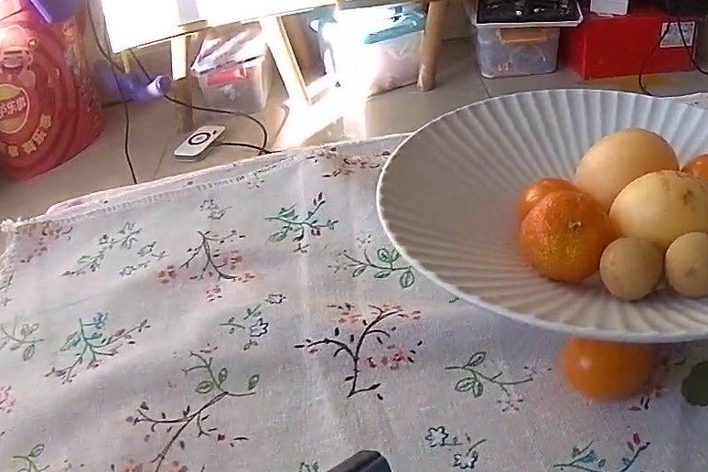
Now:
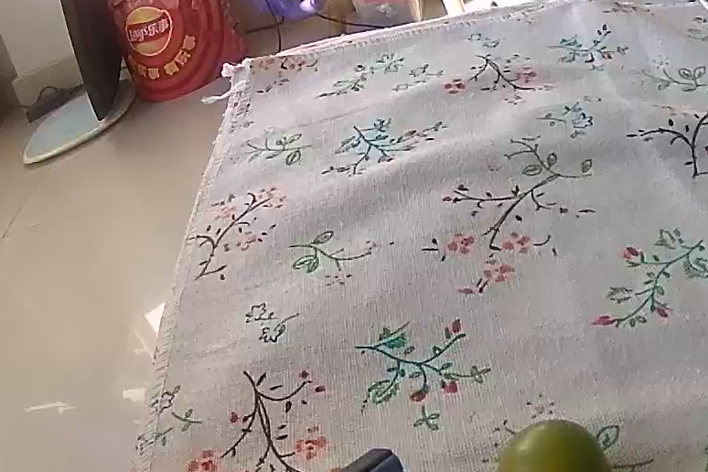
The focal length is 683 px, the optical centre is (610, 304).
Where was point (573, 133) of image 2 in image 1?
[247, 343]
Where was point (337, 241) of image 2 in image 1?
[45, 457]
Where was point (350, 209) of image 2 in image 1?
[57, 422]
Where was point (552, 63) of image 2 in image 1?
[262, 243]
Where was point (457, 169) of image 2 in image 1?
[143, 384]
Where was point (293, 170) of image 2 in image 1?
[26, 368]
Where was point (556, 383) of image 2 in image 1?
out of view
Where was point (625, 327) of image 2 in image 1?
out of view
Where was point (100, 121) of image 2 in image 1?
out of view
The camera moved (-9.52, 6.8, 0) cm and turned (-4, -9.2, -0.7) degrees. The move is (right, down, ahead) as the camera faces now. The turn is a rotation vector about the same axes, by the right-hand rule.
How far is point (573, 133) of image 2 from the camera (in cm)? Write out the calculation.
Same point in image 1: (247, 343)
Lens distortion: too large to triangulate
Depth by eye ≈ 28.2 cm
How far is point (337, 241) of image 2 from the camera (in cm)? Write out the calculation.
Same point in image 1: (45, 457)
Lens distortion: too large to triangulate
Depth by eye ≈ 24.2 cm
